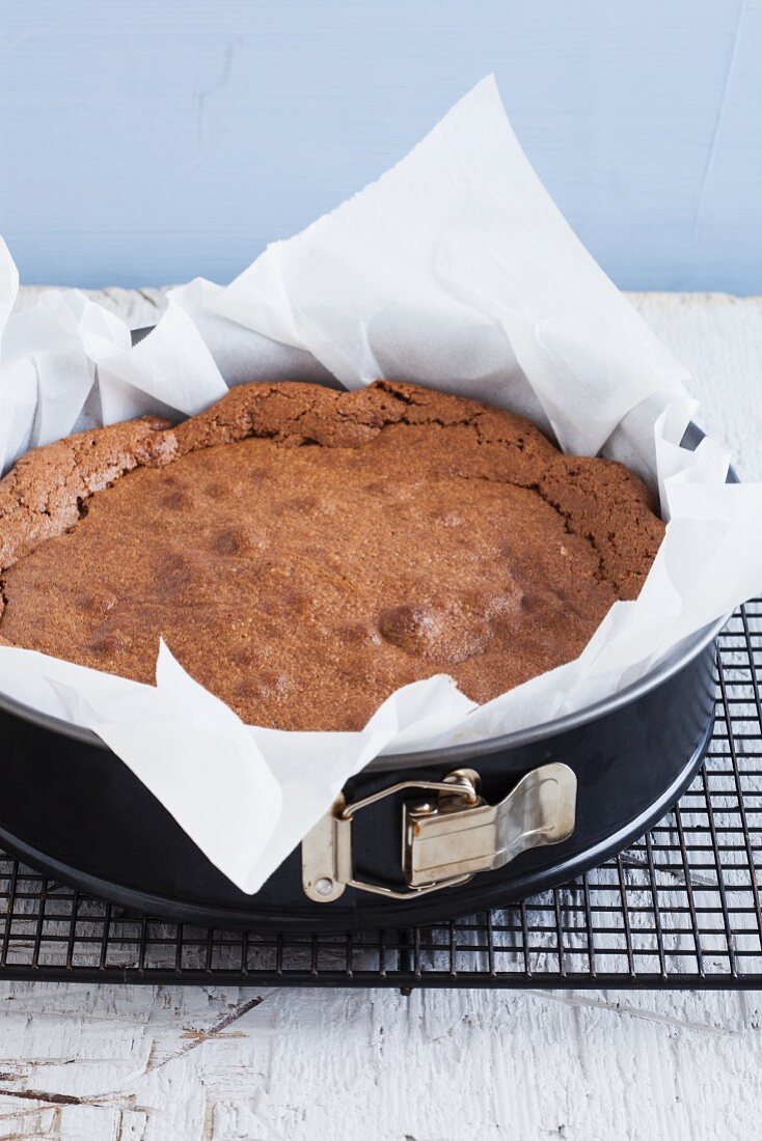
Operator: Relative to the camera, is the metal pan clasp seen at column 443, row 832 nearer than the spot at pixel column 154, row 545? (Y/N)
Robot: Y
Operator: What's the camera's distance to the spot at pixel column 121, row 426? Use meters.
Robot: 0.877 meters.
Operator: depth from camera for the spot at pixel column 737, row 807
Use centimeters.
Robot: 75.3 centimeters from the camera.
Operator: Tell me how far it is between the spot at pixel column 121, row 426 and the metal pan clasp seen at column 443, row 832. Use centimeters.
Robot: It's about 27.6 centimeters.
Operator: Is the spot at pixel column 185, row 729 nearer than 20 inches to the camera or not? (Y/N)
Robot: N
